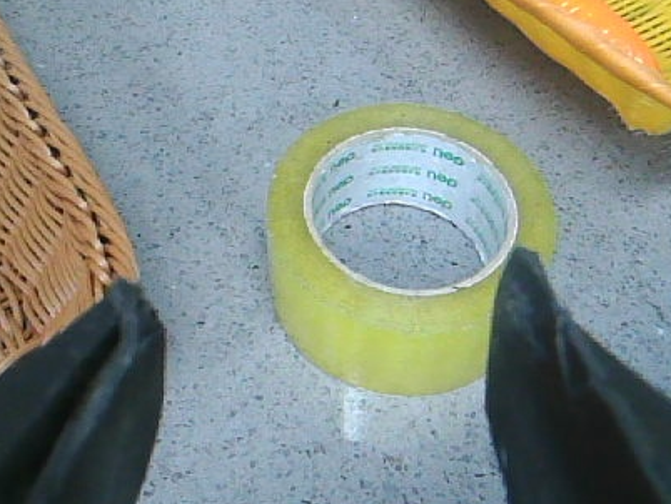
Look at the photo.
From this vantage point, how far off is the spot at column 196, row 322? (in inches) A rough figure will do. ~13 inches
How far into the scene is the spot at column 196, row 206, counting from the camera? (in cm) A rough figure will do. ~37 centimeters
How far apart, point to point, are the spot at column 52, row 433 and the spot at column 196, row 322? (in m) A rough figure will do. ~0.25 meters
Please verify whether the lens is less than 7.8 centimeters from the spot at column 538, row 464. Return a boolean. False
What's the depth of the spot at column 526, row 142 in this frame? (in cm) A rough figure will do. ~40 centimeters
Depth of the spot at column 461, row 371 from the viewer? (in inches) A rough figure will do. ~12 inches
